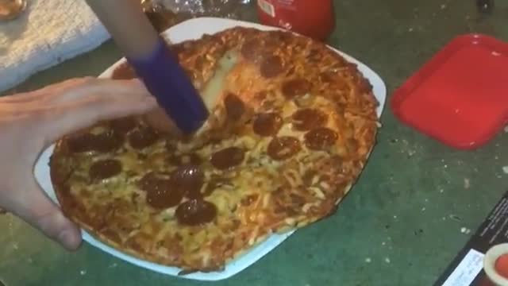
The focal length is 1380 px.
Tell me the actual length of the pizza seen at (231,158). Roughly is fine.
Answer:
Somewhere around 11 in.
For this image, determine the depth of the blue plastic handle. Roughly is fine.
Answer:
About 45 in from the camera.
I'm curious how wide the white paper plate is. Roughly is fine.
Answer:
It measures about 10 in.
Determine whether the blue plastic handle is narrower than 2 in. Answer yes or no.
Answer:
Yes
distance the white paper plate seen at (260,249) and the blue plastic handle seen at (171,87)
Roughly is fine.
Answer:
~6 in
